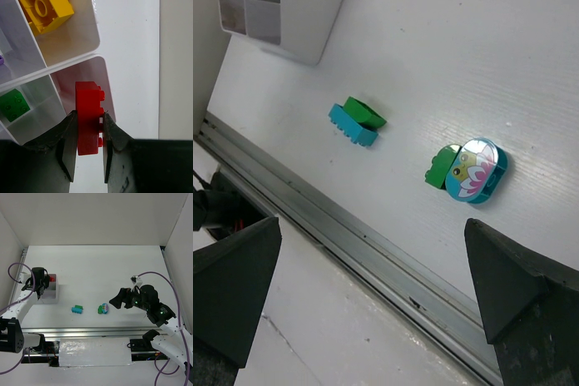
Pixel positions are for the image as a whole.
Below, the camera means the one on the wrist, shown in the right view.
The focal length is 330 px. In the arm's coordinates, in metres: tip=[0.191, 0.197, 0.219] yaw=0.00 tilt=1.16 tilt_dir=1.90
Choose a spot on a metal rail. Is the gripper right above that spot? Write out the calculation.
Metal rail: pixel (360, 253)
Spot straight below the gripper: (505, 236)
Error right in the image ≈ -0.185 m
Error up in the image ≈ -0.019 m
Image right, in the arm's axes = (cos(yaw), sin(yaw)) = (cos(0.00), sin(0.00)) = (1.000, 0.000)
Image up, in the arm's axes = (-sin(yaw), cos(yaw)) = (0.000, 1.000)
Move = error right * image right + error up * image up = -0.185 * (1.000, 0.000) + (-0.019) * (0.000, 1.000) = (-0.185, -0.019) m
Goal = tip + move = (0.191, 0.197) + (-0.185, -0.019) = (0.006, 0.178) m
Distance to move = sqrt((-0.185)^2 + (-0.019)^2) = 0.186 m
Lined up (within 0.02 m)? 0.186 >= 0.02, so no
